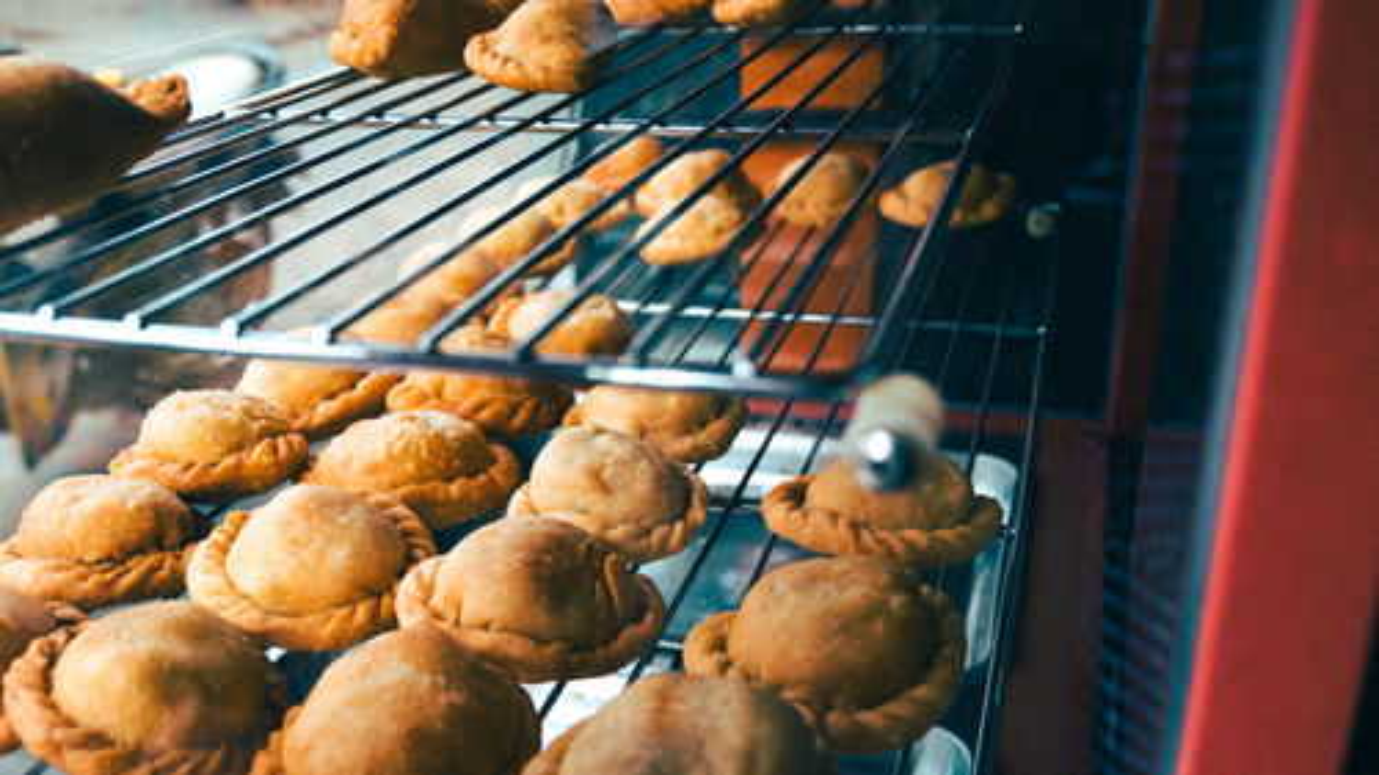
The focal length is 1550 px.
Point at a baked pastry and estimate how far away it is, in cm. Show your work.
Position in the image: (842, 649)
Opposite edges: (699, 624), (961, 671)
Apparent size = √((961 - 699)² + (671 - 624)²) = 266 px
Actual size ≈ 9.8 cm
Depth = focal length · actual size / apparent size = 1550 · 9.8 / 266 = 57.1 cm
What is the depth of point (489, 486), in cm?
74.0
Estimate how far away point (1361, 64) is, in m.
0.35
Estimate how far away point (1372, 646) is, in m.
0.39
